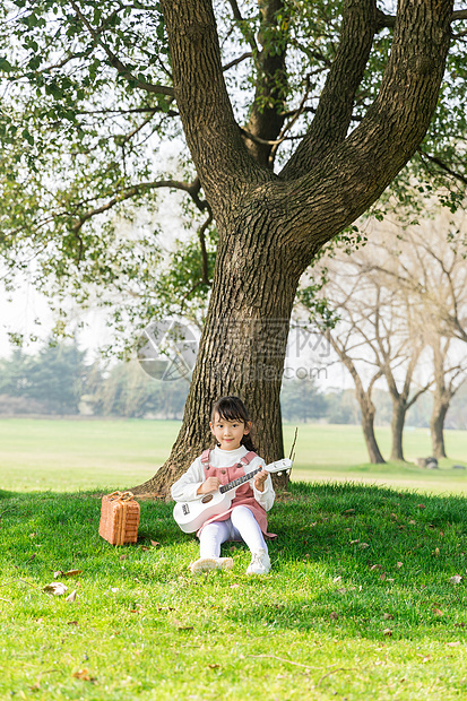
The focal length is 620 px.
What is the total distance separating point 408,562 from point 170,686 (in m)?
2.68

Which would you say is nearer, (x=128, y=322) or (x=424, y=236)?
(x=128, y=322)

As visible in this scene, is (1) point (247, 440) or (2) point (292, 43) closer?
(1) point (247, 440)

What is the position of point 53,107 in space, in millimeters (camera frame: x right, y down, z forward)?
(-2191, -2955, 7562)

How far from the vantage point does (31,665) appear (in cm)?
274

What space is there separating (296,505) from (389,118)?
373 centimetres

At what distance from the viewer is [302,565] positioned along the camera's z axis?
430 cm

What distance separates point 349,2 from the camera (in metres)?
6.51

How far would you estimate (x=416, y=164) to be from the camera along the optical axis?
34.9 ft

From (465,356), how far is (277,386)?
18.0 metres

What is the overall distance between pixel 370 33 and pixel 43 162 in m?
4.85

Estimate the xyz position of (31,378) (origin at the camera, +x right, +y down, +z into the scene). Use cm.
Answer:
(-1558, 213, 4778)

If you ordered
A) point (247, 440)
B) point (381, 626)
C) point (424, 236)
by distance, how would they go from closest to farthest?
point (381, 626) < point (247, 440) < point (424, 236)

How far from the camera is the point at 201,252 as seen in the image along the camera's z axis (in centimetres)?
1079

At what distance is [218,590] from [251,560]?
0.48 m

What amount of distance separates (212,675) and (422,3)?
5.73 meters

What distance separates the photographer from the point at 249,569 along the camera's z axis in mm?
4094

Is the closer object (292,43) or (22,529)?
(22,529)

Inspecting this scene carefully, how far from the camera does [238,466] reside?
15.4 feet

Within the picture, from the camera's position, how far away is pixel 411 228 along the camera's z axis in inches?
819

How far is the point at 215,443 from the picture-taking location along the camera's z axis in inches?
237

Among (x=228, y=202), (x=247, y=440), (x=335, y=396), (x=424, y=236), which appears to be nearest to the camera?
(x=247, y=440)

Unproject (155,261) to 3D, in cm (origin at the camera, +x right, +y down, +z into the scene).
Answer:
(-164, -186, 1302)
